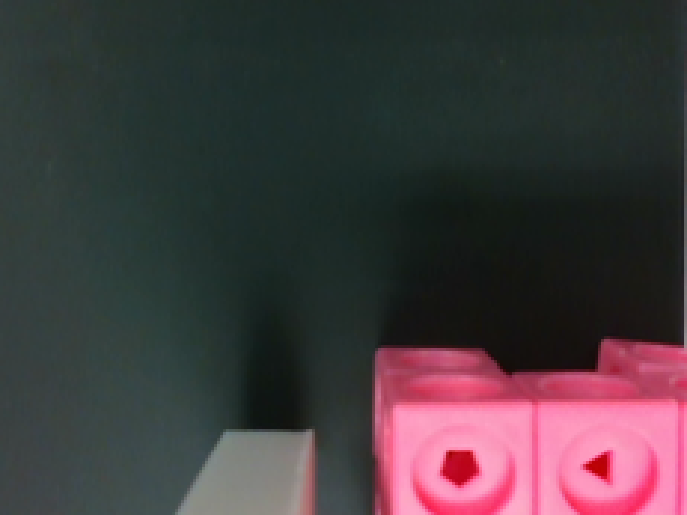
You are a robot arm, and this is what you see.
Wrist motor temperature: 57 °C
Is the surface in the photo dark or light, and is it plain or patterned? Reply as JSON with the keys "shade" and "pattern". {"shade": "dark", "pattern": "plain"}
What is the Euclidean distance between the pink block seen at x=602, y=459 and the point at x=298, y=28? It comes to 8.6 centimetres.
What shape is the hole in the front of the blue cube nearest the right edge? A triangle, but the cube is pink
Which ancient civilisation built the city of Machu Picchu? The Inca
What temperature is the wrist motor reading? The wrist motor is reading 57 °C.
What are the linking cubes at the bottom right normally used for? Counting and building
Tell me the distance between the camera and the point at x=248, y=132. I'd estimate 15.9 centimetres.
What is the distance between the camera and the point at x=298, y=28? I'd estimate 15.7 centimetres.
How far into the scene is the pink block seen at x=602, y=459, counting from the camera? The pink block seen at x=602, y=459 sits about 12.7 centimetres away.
